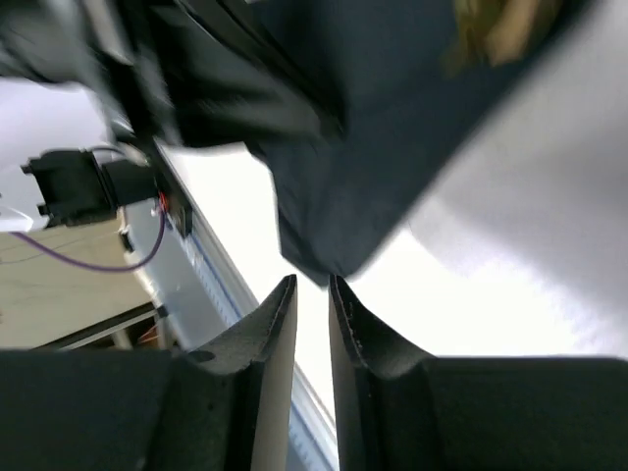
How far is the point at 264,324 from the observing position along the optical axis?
0.09 m

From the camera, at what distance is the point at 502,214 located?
15.1 centimetres

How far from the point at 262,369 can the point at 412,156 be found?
0.475ft

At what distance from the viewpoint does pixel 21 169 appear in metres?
0.40

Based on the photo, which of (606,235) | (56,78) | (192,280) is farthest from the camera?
(192,280)

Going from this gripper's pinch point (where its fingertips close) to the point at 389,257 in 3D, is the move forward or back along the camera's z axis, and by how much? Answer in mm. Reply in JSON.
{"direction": "forward", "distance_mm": 64}

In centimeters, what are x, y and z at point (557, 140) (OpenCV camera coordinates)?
(8.2, -3.1, 12.5)

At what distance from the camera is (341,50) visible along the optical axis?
0.620ft

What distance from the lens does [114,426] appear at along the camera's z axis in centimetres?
2.9

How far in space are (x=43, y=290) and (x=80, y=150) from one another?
2.64 metres

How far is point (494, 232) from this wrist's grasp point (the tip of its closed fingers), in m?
0.08

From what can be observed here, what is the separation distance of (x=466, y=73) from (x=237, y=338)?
0.13 metres

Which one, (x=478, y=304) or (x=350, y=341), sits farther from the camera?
(x=478, y=304)

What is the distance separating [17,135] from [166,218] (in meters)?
0.36

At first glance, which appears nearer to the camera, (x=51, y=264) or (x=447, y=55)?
(x=447, y=55)

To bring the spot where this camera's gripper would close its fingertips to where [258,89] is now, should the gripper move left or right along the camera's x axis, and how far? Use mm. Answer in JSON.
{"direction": "left", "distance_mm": 24}

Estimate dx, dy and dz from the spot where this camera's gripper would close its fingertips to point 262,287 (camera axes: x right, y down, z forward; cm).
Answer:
(-4.8, 3.2, 21.9)

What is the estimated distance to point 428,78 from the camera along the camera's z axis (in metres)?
0.16

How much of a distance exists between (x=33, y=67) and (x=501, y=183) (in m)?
0.21

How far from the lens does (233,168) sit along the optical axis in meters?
0.34

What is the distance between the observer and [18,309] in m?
2.46

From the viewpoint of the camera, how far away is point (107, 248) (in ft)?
9.12

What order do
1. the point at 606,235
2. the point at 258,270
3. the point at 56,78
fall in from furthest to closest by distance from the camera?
the point at 258,270 → the point at 56,78 → the point at 606,235

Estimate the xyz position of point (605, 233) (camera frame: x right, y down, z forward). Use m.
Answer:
(0.096, -0.001, 0.123)

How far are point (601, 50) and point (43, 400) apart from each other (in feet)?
0.48

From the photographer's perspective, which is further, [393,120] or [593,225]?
[393,120]

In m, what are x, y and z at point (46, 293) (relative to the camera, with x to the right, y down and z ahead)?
(-1.796, 0.397, 2.544)
